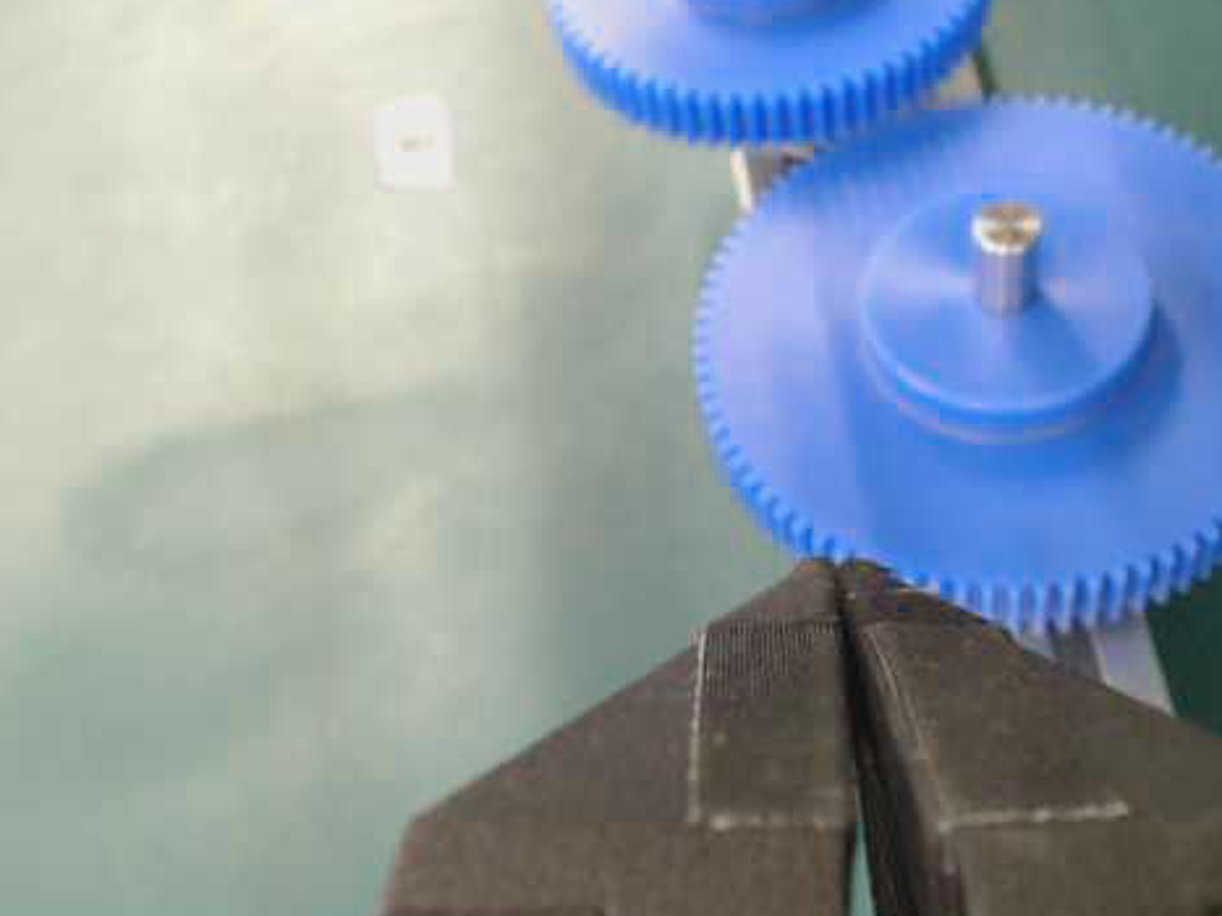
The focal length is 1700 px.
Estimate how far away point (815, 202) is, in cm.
35.3
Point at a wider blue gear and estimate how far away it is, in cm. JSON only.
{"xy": [1053, 464], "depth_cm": 31.5}
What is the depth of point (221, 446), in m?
0.40
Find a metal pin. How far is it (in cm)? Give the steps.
Pixel: (1008, 229)
Opposite edges: (1007, 202), (1007, 312)
Size in pixels = 312 - 202 = 110 px
Actual size ≈ 2.0 cm
Distance = focal length * actual size / size in pixels = 1700 * 2.0 / 110 = 30.9 cm
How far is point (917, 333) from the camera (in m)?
0.32
